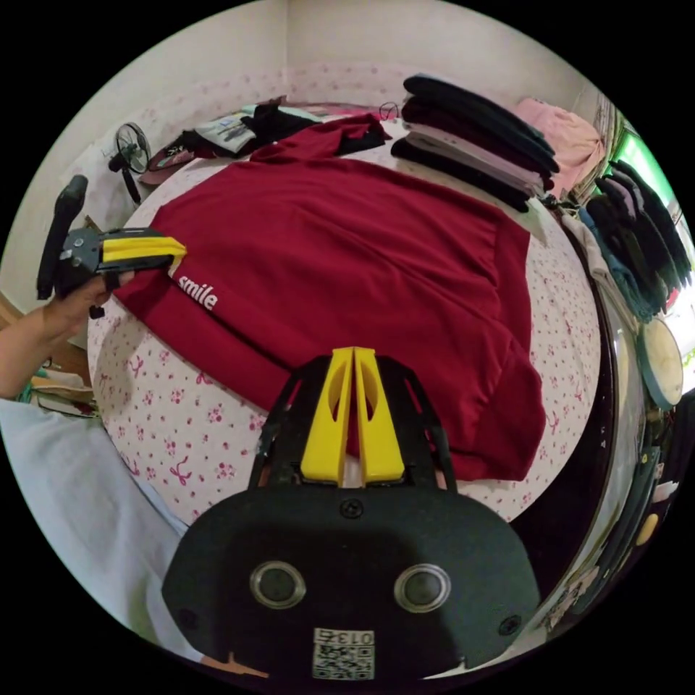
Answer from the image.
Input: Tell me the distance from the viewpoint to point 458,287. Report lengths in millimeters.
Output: It's 178 millimeters away.
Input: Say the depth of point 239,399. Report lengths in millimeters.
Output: Approximately 153 millimeters.
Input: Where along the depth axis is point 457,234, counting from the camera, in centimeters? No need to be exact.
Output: Roughly 21 centimeters from the viewpoint.
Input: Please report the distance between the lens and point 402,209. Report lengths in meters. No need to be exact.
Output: Point 402,209 sits about 0.23 meters away.
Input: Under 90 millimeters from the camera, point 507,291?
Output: no
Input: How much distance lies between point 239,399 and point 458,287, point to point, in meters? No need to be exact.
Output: Roughly 0.23 meters.
